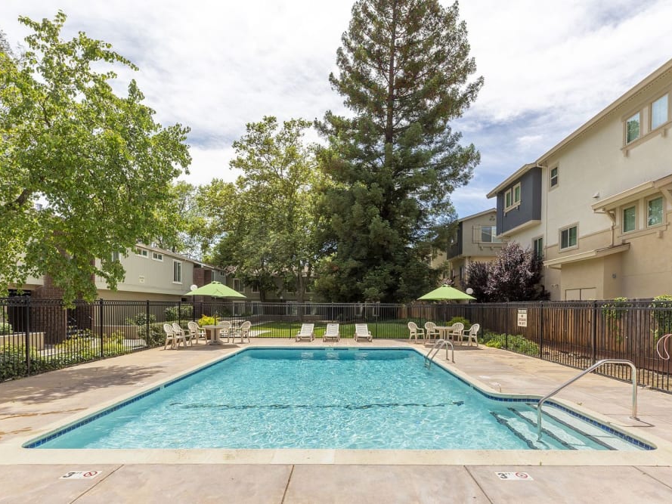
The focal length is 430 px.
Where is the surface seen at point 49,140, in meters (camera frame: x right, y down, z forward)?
(-6.45, -2.51, 9.81)

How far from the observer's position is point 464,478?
425cm

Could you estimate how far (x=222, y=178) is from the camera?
38.5 m

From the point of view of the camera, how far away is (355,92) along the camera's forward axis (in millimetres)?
29176

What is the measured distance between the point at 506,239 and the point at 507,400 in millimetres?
19904

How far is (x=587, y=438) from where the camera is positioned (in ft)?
19.8

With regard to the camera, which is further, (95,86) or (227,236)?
(227,236)

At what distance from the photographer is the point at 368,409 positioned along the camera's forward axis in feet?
28.2

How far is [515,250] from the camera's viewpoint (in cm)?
2161

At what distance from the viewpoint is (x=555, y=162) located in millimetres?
20723

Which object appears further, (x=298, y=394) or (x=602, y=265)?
(x=602, y=265)

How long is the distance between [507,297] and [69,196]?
1874 cm

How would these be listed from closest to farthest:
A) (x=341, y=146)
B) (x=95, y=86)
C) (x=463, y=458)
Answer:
(x=463, y=458) < (x=95, y=86) < (x=341, y=146)

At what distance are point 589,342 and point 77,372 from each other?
14.2 meters

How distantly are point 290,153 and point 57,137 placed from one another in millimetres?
24481

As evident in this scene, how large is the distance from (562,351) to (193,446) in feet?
36.7

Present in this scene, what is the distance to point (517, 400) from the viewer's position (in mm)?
8230

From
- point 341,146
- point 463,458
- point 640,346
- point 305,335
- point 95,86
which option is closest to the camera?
point 463,458

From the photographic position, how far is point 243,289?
150 feet

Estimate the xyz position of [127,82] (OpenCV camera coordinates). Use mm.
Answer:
(-5821, -4734, 12102)

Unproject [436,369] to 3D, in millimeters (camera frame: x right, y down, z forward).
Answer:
(3015, 3525, 12707)

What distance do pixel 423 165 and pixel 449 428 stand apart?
22.8 m

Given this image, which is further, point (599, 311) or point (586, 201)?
point (586, 201)
